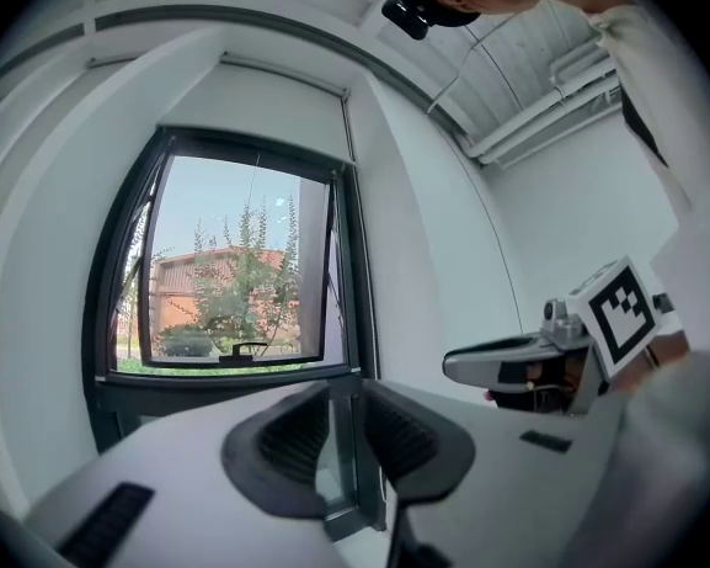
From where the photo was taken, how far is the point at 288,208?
2.247 feet

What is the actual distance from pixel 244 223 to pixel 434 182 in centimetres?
68.2

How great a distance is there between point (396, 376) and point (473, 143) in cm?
185.0

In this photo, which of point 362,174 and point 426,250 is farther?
point 362,174

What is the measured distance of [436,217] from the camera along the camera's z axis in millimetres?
481

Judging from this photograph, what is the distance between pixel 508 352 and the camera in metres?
0.125

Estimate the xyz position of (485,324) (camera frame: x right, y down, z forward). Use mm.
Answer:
(395, 119, 495)

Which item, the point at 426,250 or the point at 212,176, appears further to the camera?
the point at 212,176

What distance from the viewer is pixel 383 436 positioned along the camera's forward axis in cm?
8.1

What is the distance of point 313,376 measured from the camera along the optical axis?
447 mm

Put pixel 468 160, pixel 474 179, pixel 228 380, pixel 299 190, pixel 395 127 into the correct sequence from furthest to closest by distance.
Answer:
pixel 468 160, pixel 474 179, pixel 299 190, pixel 395 127, pixel 228 380

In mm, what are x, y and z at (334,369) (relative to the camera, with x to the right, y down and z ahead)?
(-57, 239, 489)

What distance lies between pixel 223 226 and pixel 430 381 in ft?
2.578

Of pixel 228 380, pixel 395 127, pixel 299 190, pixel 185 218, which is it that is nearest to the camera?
pixel 228 380

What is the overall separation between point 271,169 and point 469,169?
125.1 centimetres

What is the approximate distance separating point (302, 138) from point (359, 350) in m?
0.775

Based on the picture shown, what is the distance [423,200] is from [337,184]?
0.370m

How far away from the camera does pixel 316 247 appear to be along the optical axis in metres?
0.742

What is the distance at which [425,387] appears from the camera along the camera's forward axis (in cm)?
39.2

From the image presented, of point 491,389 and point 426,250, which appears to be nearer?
point 491,389

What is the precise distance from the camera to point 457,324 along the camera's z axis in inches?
15.62

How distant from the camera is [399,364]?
0.469m

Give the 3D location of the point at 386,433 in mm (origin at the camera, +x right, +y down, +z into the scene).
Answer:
(17, 75, 78)
